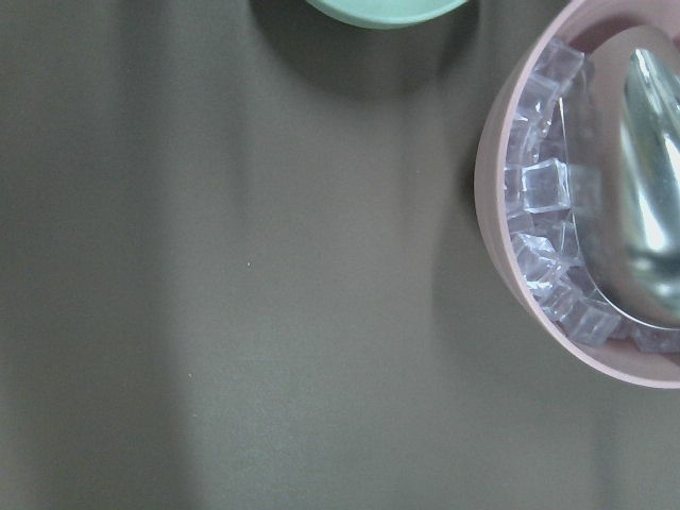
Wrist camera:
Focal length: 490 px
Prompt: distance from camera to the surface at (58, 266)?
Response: 27.5 cm

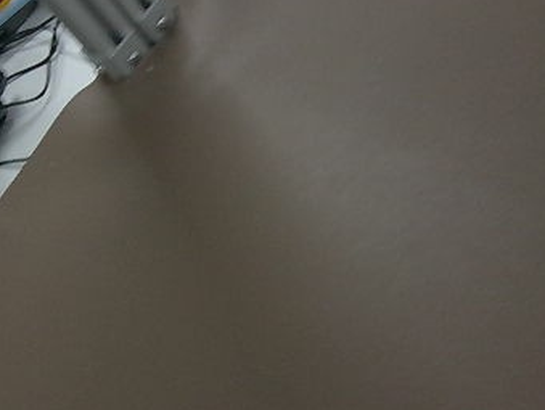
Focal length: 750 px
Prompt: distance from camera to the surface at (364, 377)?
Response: 33.8 cm

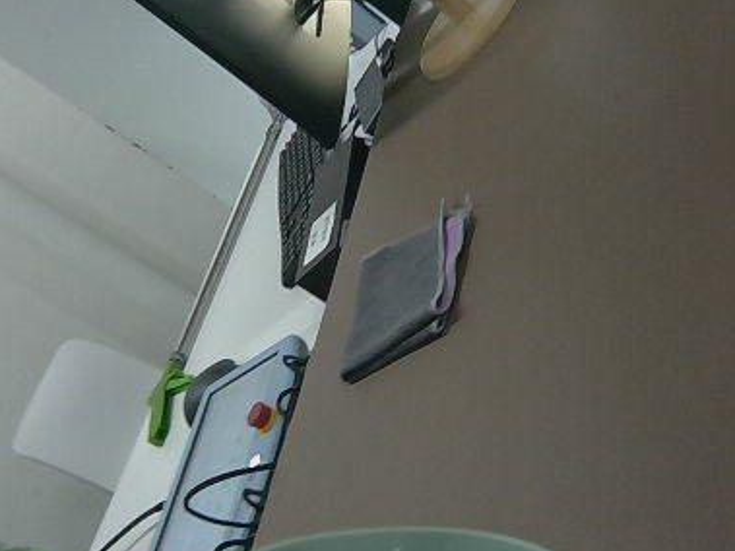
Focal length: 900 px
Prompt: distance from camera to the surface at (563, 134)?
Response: 71.6 cm

